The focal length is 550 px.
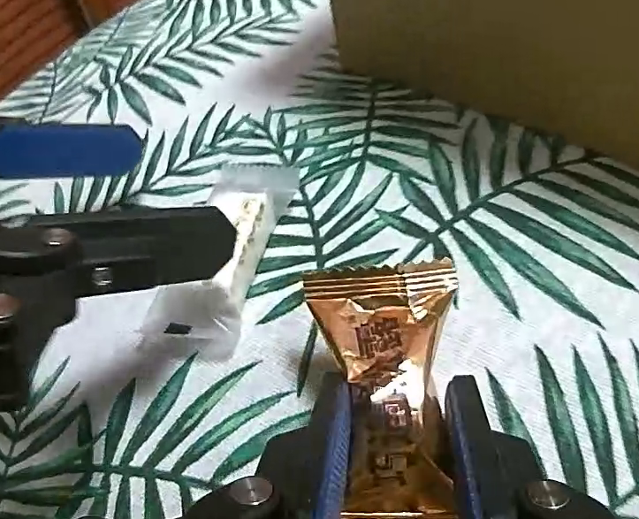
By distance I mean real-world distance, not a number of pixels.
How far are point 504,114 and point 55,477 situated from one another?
0.662 feet

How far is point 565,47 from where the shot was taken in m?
0.154

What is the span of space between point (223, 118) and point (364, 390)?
155mm

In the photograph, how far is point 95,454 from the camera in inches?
5.71

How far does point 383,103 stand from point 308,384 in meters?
0.123

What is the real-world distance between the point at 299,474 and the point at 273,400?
0.062 metres

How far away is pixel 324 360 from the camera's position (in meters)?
0.151

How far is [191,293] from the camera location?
0.522ft

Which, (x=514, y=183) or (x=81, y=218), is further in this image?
(x=514, y=183)

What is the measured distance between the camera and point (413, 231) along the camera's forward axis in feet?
0.568

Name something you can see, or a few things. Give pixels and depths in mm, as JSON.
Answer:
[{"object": "gold-wrapped candy", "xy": [384, 332], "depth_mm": 118}]

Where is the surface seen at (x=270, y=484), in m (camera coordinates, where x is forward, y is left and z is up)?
(0.080, 0.009, -0.035)

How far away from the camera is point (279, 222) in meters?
0.187

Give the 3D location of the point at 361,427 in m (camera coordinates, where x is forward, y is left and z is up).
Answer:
(0.110, -0.008, -0.035)

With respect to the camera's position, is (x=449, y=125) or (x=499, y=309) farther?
(x=449, y=125)

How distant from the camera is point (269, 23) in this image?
27.7cm

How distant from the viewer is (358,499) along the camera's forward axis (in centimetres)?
11.1

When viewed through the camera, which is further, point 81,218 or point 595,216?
point 595,216
